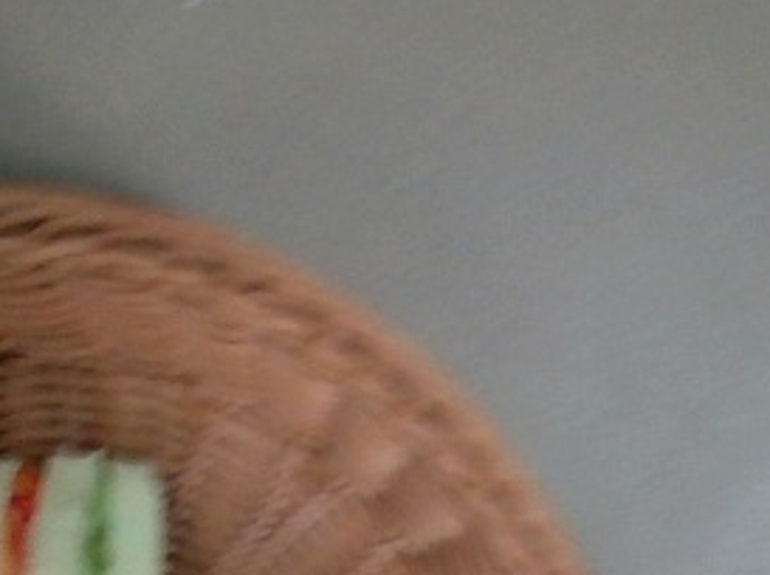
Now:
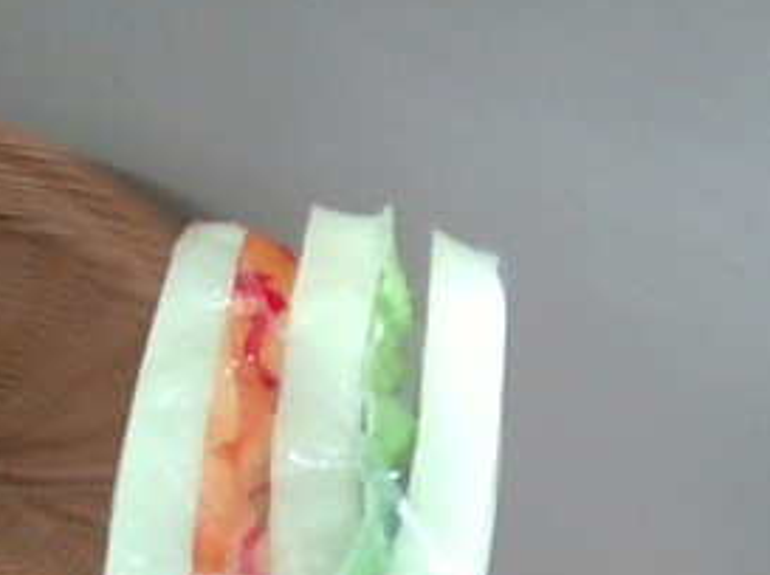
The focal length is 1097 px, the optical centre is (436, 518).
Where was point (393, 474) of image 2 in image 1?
moved
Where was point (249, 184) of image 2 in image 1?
[622, 501]
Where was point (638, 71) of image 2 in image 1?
out of view
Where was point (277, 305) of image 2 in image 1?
moved
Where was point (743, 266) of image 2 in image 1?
out of view
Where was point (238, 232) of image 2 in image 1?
moved
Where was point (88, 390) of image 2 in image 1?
out of view
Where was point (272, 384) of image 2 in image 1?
moved
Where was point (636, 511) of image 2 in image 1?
out of view
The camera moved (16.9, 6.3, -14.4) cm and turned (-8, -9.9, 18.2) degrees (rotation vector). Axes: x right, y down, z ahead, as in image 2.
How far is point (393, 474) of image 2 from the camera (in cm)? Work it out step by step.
Match in image 1: it moved, so can't triangulate
Depth: about 12.1 cm
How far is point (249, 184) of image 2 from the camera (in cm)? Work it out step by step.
Match in image 1: (622, 501)
Lens distortion: small
With the camera's turn undone = (622, 501) rotated by (8, 9.9, -18.2) degrees = (786, 252)
Parallax in x = 786 - 249 = 537 px
Pixels from centre = 786 - 436 = 350 px
Depth = (focal length * move right - pixels from centre * move ahead) / parallax = (1097 * 16.9 - 350 * (-14.4)) / 537 = (18539.3 - (-5040)) / 537 = 23579.3 / 537 = 43.9 cm
